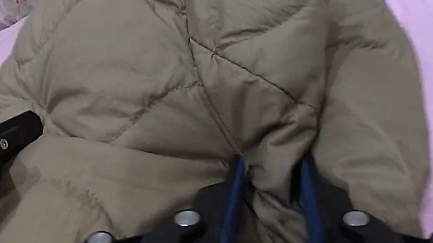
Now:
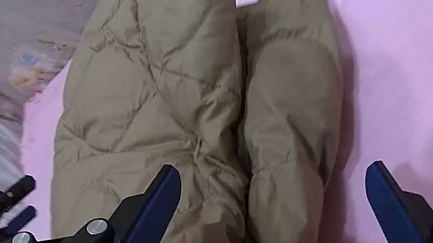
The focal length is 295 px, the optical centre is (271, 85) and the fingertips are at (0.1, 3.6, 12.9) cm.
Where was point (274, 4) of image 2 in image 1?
[343, 8]
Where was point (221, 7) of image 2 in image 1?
out of view
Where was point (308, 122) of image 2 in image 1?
[414, 156]
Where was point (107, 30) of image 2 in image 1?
out of view
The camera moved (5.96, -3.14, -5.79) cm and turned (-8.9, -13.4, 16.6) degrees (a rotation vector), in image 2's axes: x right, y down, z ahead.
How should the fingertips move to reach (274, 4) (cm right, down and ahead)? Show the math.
Same point in image 1: (343, 8)
Lens distortion: small
With the camera's turn undone = (343, 8) rotated by (8.9, 13.4, -16.6) degrees = (391, -83)
Shift in x = 391 - 274 = 117 px
Pixels from centre = 391 - 271 = 120 px
Depth = (focal length * move right - pixels from centre * move ahead) / shift = (295 * 5.96 - 120 * (-5.79)) / 117 = (1758.2 - (-694.8)) / 117 = 2453 / 117 = 21.0 cm
Right of the camera: about 0.2 cm
Down from the camera: about -6.0 cm
From the fingertips = (right, down, depth) - fingertips = (0.2, -6.0, 21.0) - (0.1, 3.6, 12.9) = (0.1, -9.6, 8.1) cm
Between the fingers? no
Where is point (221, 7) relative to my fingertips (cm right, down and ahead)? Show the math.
Same point in image 1: out of view, so can't triangulate
Depth by eye: about 17.0 cm
Right of the camera: about -3.0 cm
Down from the camera: about -4.7 cm
From the fingertips = (right, down, depth) - fingertips = (-3.0, -4.7, 17.0) - (0.1, 3.6, 12.9) = (-3.1, -8.3, 4.1) cm
Between the fingers? no
